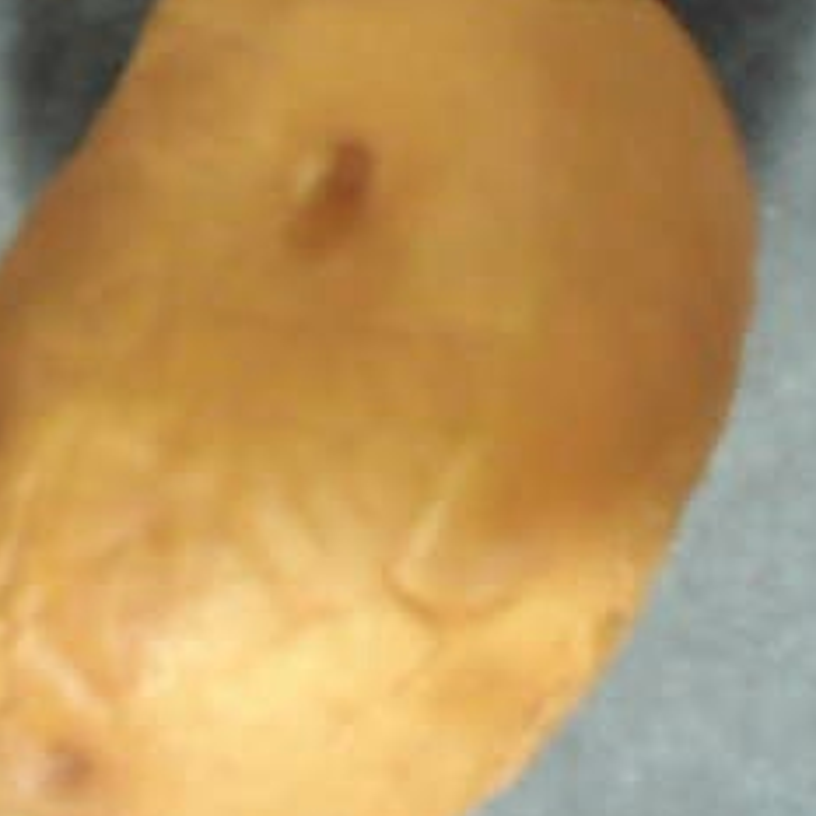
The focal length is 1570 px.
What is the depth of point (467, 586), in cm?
10.1
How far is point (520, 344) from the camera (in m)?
0.102
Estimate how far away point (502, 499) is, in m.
0.101
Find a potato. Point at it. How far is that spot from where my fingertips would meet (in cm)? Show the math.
Where the fingertips would meet: at (379, 548), depth ≈ 13.4 cm
Potato: at (327, 408), depth ≈ 10.0 cm
Forward = object depth - fingertip depth = 10.0 - 13.4 = -3.4 cm
Right of the fingertips ≈ -0.3 cm
Down from the fingertips ≈ -1.5 cm
Distance = √(forward² + right² + down²) = √((-3.4)² + (-0.3)² + (-1.5)²) = 3.7 cm
